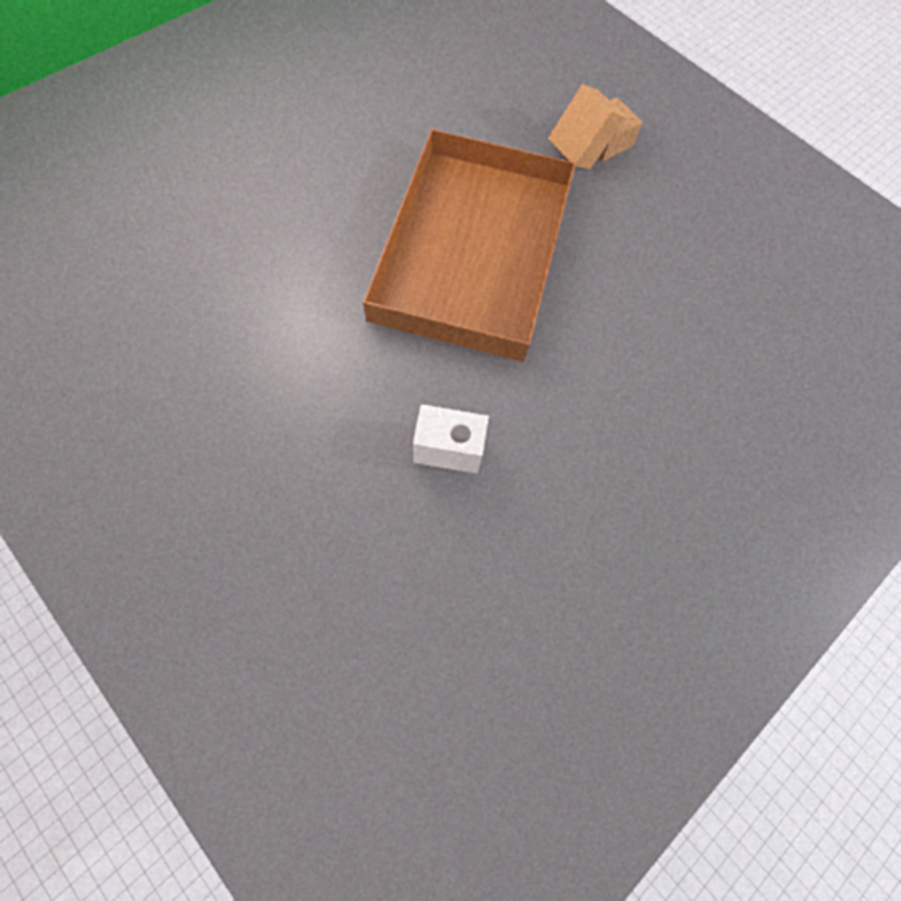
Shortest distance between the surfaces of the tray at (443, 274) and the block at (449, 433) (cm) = 11.0
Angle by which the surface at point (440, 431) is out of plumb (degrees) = 89
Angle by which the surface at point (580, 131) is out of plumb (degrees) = 32
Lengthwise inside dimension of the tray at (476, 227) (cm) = 29.5
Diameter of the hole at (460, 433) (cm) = 2.3
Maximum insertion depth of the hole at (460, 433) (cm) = 4.0
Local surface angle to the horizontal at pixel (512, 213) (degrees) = 0
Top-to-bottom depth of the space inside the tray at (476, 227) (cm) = 3.8
